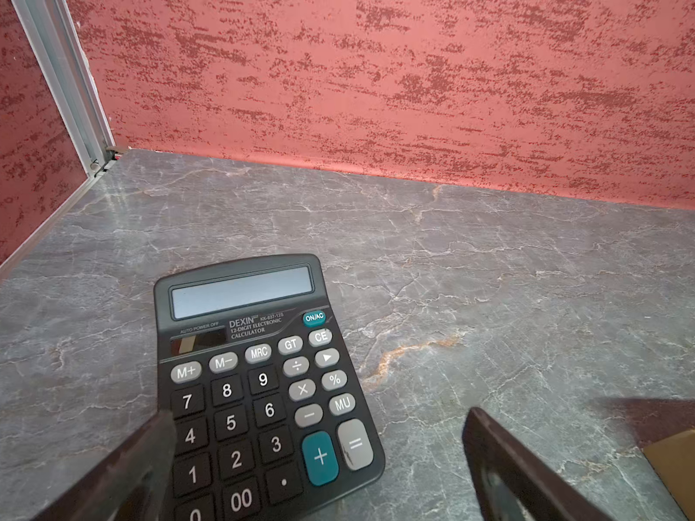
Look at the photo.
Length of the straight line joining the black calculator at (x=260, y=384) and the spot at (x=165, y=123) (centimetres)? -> The distance separating the black calculator at (x=260, y=384) and the spot at (x=165, y=123) is roughly 37.7 centimeters.
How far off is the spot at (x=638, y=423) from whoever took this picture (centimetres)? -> The spot at (x=638, y=423) is at a depth of 23.9 centimeters.
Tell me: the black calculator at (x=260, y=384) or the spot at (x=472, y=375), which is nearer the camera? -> When the black calculator at (x=260, y=384) and the spot at (x=472, y=375) are compared by distance to the camera, the closer is the black calculator at (x=260, y=384).
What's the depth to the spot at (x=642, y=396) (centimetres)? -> The estimated depth of the spot at (x=642, y=396) from the camera is 25.6 centimeters.
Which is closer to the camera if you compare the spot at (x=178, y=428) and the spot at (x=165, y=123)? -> Comparing the spot at (x=178, y=428) and the spot at (x=165, y=123), the smaller distance from the camera belongs to the spot at (x=178, y=428).
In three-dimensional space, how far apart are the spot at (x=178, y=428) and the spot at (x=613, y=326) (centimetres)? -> The vector from the spot at (x=178, y=428) to the spot at (x=613, y=326) has a length of 37.7 centimeters.
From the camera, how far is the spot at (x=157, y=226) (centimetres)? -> The spot at (x=157, y=226) sits 27.8 centimeters from the camera.
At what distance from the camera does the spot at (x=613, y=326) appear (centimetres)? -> The distance from the camera to the spot at (x=613, y=326) is 30.6 centimeters.
